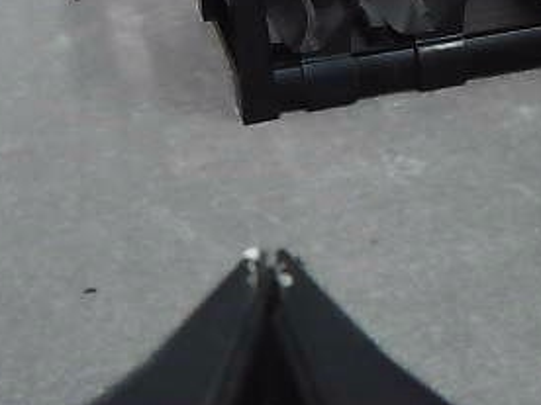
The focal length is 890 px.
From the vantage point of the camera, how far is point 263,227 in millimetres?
330

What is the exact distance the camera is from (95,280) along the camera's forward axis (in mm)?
312

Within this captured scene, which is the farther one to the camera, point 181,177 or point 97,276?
point 181,177

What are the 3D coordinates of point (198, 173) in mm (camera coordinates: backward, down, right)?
(-357, -12, -29)

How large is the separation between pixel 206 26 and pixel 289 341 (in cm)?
37.0

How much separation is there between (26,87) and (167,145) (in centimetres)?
8.9

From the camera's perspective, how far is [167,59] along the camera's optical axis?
43.1cm

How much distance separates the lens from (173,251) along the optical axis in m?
0.321

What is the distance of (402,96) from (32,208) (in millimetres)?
166

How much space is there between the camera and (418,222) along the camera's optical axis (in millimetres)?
328

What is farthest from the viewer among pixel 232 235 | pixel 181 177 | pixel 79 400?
pixel 181 177

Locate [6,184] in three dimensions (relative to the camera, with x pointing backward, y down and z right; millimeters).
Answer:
(-357, -7, -105)

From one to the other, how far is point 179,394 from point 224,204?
0.251 metres

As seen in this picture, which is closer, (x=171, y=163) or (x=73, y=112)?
(x=171, y=163)

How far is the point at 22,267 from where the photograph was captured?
31.9 centimetres

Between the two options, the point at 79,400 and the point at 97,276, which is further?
the point at 97,276

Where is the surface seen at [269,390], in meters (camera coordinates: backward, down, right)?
(-0.121, 0.025, 0.000)

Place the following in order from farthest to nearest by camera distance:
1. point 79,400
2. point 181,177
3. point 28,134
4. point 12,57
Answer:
point 12,57 > point 28,134 > point 181,177 > point 79,400

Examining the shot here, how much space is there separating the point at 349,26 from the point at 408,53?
1.37 inches

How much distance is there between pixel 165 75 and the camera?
41.9cm

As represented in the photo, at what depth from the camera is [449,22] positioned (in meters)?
0.411

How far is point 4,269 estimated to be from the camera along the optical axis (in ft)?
1.043

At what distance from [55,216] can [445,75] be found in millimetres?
181
